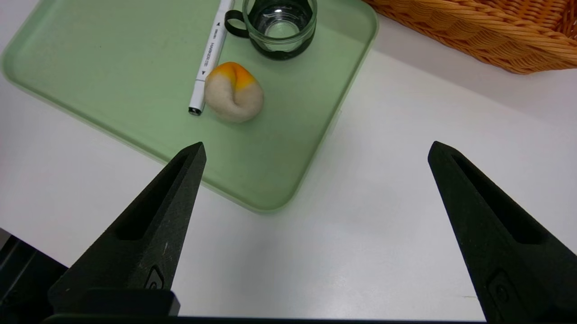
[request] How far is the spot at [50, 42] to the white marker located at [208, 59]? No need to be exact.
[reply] 20cm
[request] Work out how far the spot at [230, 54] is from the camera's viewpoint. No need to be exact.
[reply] 34cm
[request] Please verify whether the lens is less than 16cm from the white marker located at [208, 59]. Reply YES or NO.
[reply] NO
